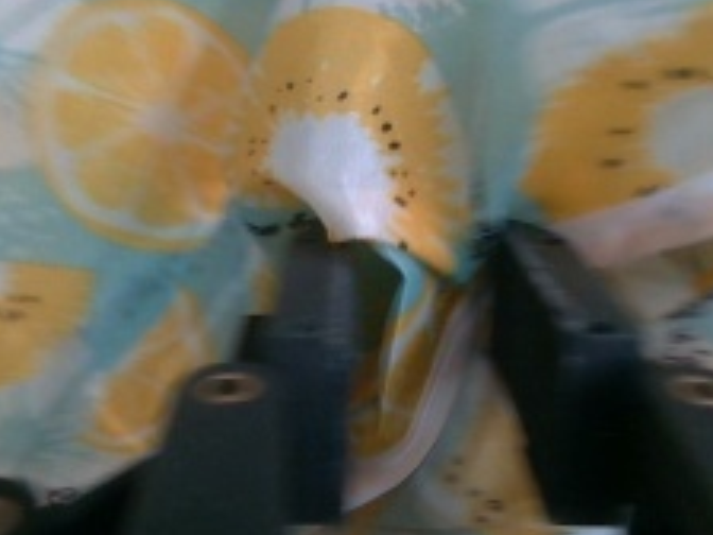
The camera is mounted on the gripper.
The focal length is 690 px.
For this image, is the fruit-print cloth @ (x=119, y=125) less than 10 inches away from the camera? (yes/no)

yes

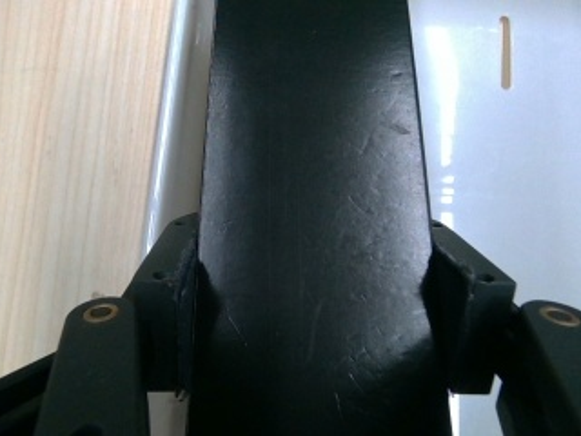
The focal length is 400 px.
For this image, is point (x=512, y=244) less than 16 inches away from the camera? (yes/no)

yes

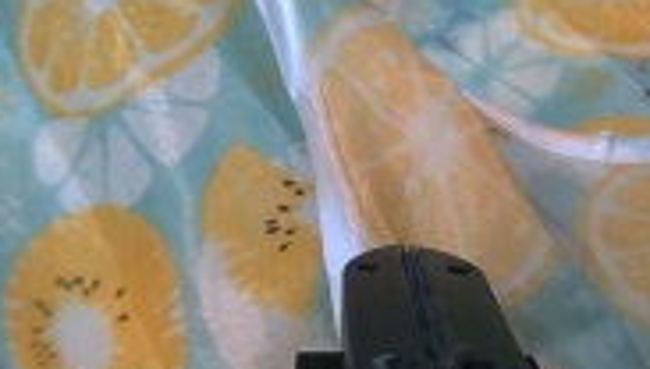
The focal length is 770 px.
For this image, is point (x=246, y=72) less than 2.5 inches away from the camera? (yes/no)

no

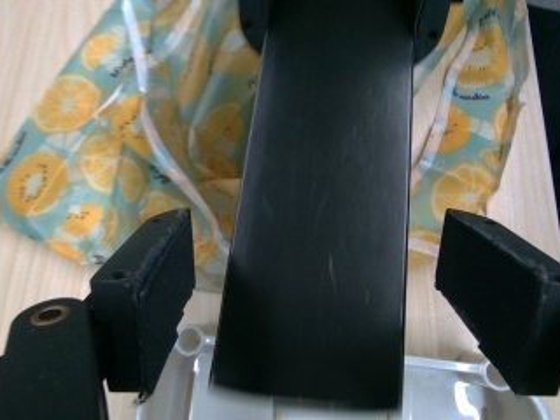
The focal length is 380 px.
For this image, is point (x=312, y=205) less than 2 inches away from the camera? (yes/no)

no

